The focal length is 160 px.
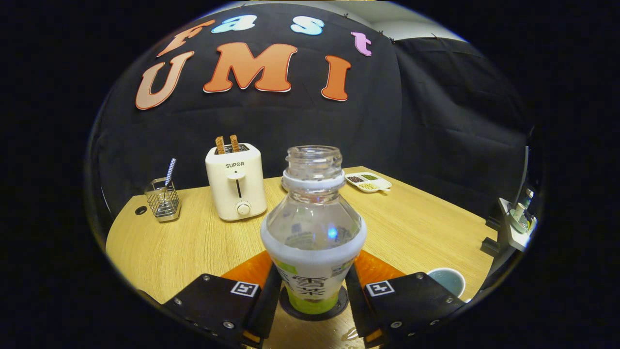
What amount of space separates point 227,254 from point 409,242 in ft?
1.127

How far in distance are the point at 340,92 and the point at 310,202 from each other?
2.456ft

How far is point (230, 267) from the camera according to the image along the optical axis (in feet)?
0.589

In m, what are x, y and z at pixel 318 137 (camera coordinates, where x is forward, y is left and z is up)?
(0.664, -0.021, 0.212)

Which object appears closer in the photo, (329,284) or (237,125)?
(329,284)

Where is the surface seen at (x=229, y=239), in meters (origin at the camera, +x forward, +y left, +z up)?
(0.236, 0.150, -0.119)

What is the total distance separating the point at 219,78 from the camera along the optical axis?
1.186 feet

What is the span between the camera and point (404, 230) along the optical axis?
30.4 cm

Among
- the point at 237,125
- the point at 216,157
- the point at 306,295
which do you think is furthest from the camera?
the point at 237,125

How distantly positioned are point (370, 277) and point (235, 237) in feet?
0.803

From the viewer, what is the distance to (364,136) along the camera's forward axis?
0.809 m

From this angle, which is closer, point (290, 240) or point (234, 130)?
point (290, 240)

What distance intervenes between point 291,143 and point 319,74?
0.383 meters

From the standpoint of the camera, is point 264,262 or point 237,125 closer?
point 264,262

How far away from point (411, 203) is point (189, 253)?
574 millimetres

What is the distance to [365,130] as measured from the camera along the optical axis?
0.799 metres

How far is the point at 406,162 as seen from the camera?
1011mm

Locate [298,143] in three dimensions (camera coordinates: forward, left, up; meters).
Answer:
(0.622, 0.065, 0.173)

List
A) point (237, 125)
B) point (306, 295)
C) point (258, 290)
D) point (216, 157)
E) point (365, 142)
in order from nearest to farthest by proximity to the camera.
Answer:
1. point (258, 290)
2. point (306, 295)
3. point (216, 157)
4. point (237, 125)
5. point (365, 142)

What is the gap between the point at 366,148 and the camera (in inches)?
33.41

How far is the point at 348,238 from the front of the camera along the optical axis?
0.254 ft

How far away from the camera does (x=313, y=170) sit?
75 mm

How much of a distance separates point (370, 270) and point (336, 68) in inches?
33.04
